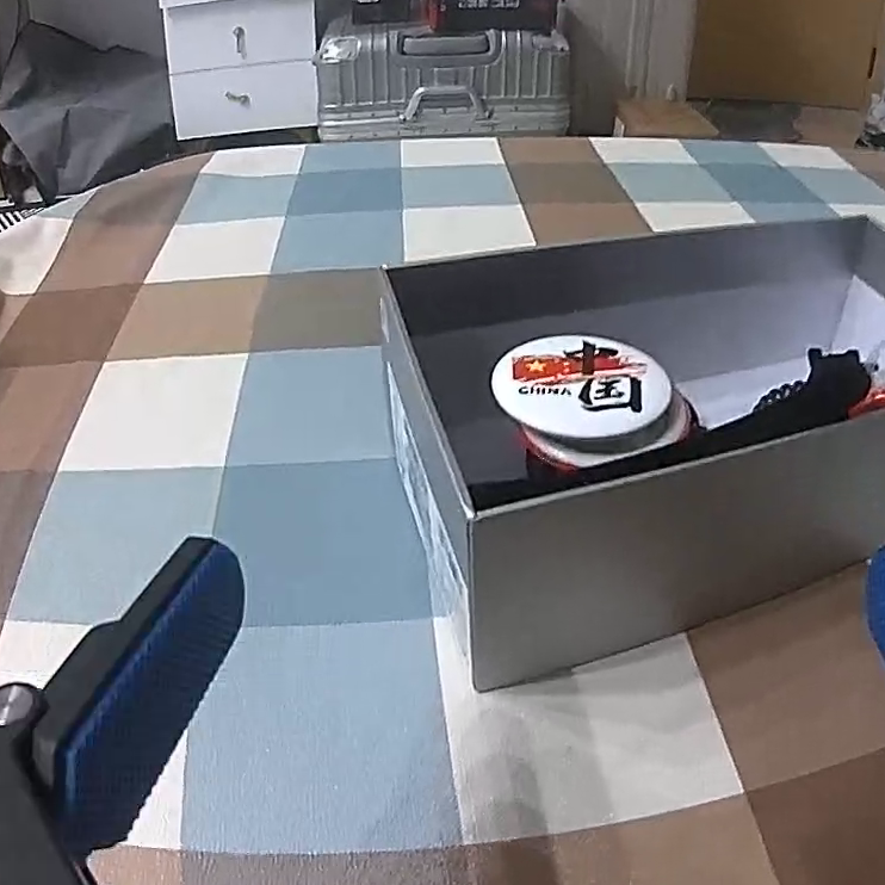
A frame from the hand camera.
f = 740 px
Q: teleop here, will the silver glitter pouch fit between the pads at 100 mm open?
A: I can't see the silver glitter pouch here.
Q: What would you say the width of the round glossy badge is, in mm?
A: It's about 42 mm across.
